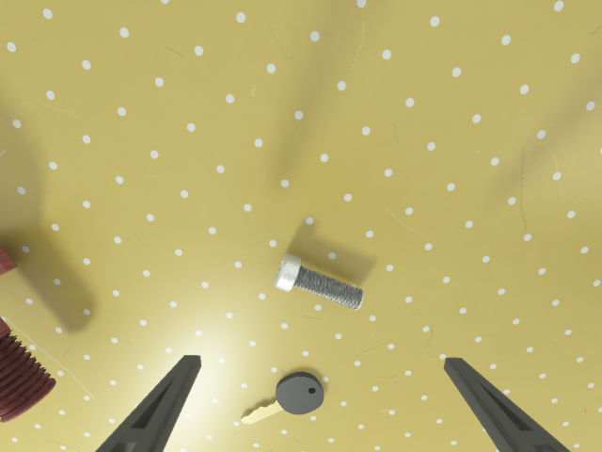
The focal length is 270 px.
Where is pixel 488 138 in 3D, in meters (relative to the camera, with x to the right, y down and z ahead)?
(0.076, -0.035, 0.108)

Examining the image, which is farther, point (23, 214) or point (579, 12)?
point (23, 214)

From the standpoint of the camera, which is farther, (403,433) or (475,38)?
(403,433)

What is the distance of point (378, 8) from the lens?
0.096 meters

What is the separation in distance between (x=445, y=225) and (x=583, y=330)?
9.4 cm

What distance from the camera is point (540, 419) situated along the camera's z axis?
148mm

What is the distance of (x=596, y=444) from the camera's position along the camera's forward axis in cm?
15.3

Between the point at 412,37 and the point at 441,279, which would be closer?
the point at 412,37

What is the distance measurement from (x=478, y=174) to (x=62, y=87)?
0.172 m

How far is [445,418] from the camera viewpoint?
14.9 centimetres

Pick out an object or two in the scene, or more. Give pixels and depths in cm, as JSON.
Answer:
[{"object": "key", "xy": [290, 397], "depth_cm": 14.1}, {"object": "bolt", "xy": [316, 283], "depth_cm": 11.4}]

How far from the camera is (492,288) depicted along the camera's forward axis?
12.6 centimetres

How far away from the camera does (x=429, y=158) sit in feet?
0.362

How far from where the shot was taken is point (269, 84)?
0.103 m

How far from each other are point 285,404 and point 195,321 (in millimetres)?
66

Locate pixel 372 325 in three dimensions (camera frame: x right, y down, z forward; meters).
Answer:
(0.036, 0.050, 0.133)

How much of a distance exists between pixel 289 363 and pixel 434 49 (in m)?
0.155

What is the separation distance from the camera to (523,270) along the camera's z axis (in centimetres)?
12.4
